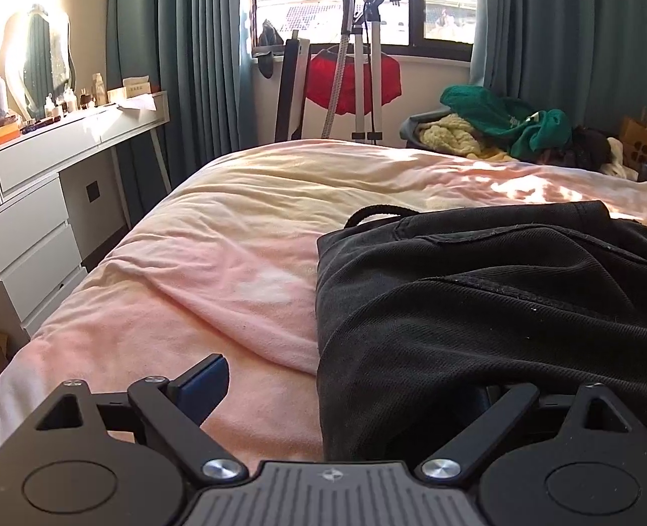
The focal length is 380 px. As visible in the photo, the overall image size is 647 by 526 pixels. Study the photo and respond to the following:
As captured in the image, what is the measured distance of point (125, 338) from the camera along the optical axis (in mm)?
273

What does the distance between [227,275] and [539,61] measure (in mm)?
1823

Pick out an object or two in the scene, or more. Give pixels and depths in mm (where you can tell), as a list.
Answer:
- white dresser (29,202): 850 mm
- black garment (505,311)

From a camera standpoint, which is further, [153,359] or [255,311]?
[255,311]

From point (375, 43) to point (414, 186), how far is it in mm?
787

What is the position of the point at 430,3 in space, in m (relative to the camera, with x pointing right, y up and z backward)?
(0.540, 1.342, -1.525)

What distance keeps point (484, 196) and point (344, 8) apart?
94.6 centimetres

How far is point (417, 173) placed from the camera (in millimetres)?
581

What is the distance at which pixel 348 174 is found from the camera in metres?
0.569

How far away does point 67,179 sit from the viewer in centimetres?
145.6

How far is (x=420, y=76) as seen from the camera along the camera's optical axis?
1632 millimetres

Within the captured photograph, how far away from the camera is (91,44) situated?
140.8 cm

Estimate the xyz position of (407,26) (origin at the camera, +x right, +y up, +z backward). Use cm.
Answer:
(42.1, 120.9, -159.9)

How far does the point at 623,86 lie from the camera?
4.411 ft

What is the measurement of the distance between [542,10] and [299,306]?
1.893 m

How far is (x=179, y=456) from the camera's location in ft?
0.209

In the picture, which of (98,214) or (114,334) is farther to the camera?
(98,214)

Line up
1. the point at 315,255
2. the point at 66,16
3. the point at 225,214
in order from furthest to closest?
the point at 66,16 > the point at 225,214 > the point at 315,255
